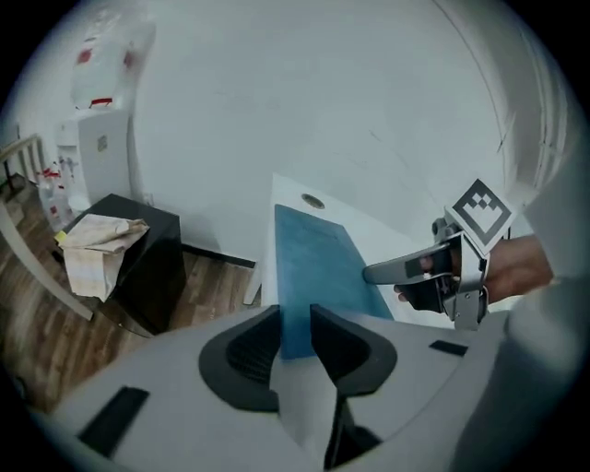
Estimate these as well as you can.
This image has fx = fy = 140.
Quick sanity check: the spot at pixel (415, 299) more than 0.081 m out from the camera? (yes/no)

Yes

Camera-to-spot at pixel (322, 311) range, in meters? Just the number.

0.099

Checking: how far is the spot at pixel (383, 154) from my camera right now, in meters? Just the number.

0.556

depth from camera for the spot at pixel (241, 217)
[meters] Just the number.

0.716

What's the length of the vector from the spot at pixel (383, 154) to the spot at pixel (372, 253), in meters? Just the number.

0.587

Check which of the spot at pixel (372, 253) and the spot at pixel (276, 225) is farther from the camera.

spot at pixel (372, 253)

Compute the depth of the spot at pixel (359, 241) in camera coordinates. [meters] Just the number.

0.292

